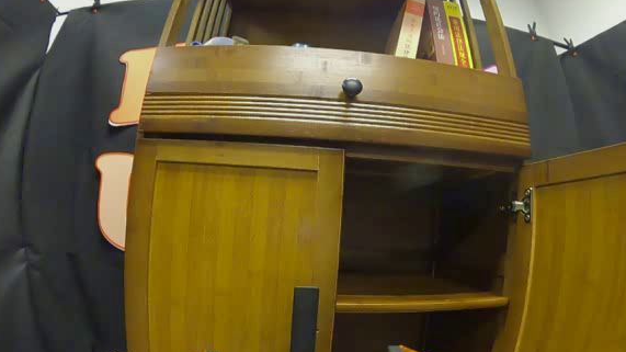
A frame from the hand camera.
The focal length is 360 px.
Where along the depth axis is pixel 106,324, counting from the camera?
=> ~0.919 metres
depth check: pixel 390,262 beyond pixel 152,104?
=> yes
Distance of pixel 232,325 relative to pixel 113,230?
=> ~0.730 metres
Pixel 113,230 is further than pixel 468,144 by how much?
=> ~0.478 metres
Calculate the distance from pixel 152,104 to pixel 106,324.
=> ~0.934 metres
